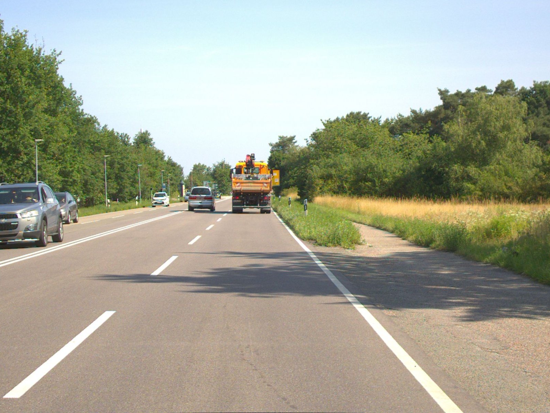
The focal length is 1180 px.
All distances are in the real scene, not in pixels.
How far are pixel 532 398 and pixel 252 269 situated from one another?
43.4 ft

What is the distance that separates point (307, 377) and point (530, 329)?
465cm

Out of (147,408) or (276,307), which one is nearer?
(147,408)

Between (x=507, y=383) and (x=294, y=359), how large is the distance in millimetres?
1998

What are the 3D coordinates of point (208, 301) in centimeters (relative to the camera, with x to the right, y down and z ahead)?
(-90, 128, 1590)

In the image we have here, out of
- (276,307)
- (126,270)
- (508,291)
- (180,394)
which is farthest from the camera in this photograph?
(126,270)

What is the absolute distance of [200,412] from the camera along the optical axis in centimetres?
812

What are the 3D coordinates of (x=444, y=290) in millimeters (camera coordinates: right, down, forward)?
(2649, 1300, 18436)

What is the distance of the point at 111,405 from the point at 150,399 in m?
0.41

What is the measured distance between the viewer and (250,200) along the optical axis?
2920 inches

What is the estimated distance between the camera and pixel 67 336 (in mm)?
12194

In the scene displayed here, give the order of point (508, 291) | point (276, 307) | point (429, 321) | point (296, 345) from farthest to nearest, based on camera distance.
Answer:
point (508, 291), point (276, 307), point (429, 321), point (296, 345)

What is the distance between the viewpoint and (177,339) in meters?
12.0

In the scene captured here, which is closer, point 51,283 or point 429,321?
point 429,321

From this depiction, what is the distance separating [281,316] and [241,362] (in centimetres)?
371

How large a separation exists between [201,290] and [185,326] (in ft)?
14.5

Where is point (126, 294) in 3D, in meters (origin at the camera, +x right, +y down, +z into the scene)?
(-2.12, 1.25, 16.82)

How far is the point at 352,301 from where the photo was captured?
16.1m

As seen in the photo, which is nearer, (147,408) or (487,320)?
(147,408)

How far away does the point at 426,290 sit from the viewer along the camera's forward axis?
18315 millimetres

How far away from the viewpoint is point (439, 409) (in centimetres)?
828

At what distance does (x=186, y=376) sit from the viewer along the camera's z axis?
9622 millimetres

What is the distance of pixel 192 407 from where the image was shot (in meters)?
8.31
